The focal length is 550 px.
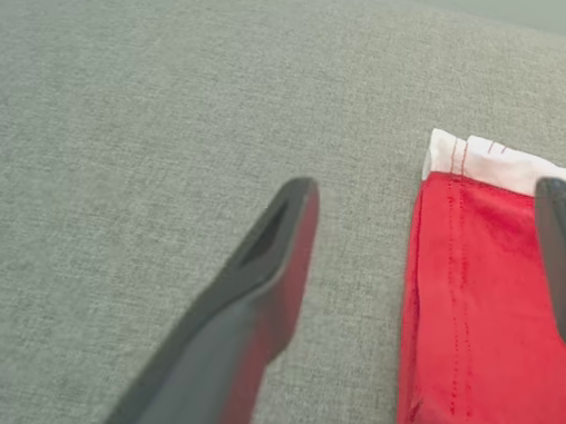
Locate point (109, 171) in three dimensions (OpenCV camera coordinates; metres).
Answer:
(-0.073, -0.018, 0.256)

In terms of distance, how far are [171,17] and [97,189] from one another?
153mm

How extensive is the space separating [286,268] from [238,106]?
0.212 m

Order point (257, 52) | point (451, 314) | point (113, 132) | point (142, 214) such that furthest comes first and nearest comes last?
point (257, 52) > point (113, 132) > point (142, 214) > point (451, 314)

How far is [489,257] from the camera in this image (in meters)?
0.213

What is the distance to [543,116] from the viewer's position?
11.39 inches

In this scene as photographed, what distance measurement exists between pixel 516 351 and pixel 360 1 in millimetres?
293

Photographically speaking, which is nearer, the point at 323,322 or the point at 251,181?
the point at 323,322

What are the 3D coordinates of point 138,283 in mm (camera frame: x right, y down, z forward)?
(-51, 26, 219)

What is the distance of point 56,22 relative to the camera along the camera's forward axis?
1.136 ft

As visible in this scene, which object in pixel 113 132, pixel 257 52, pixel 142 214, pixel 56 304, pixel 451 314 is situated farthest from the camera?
pixel 257 52

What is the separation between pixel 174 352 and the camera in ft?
0.246

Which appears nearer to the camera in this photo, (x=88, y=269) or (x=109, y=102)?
(x=88, y=269)

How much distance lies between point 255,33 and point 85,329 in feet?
0.673

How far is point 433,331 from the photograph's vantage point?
0.187 m

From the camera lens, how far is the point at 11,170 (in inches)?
10.17

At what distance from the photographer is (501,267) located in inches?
8.25

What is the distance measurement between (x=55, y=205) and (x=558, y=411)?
206 millimetres

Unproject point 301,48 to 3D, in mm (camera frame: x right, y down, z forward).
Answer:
(11, -100, 330)

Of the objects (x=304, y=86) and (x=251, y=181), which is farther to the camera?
(x=304, y=86)

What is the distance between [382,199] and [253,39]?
0.149 m

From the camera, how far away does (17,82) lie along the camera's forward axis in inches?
11.87

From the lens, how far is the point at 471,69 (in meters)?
0.324
